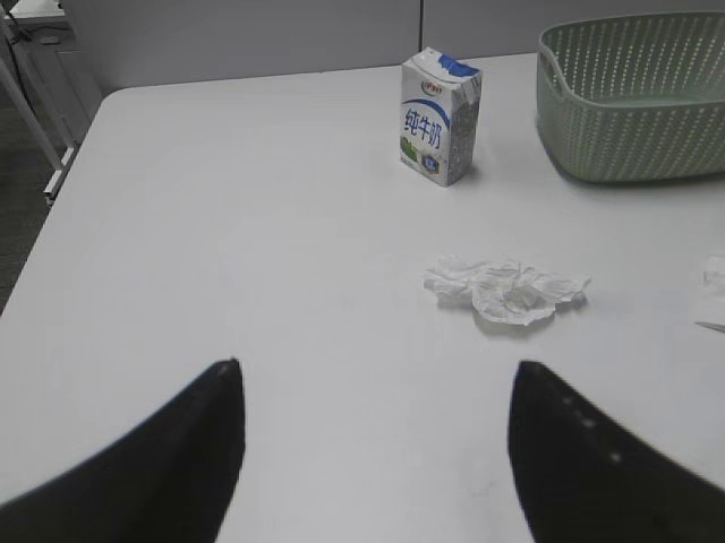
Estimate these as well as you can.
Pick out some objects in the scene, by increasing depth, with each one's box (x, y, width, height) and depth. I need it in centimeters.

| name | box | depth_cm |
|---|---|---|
| crumpled white tissue | [424, 256, 166, 70] | 42.2 |
| milk carton | [400, 48, 81, 139] | 48.7 |
| green plastic basket | [537, 12, 188, 170] | 60.5 |

